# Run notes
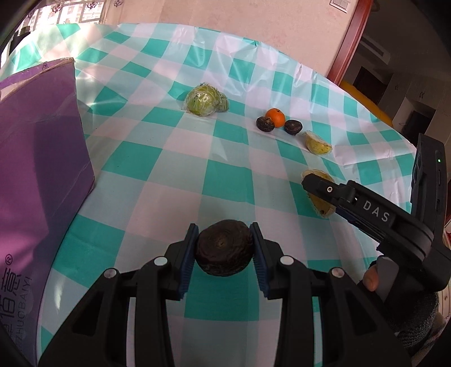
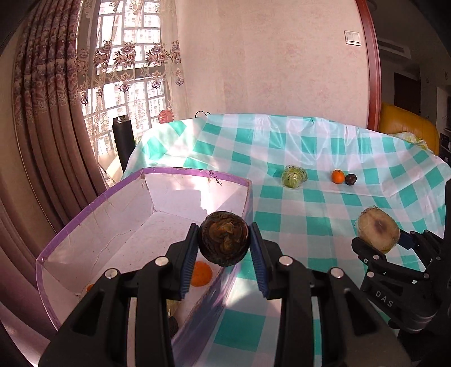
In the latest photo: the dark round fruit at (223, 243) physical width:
35 millimeters
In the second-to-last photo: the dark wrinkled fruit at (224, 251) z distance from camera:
95 millimeters
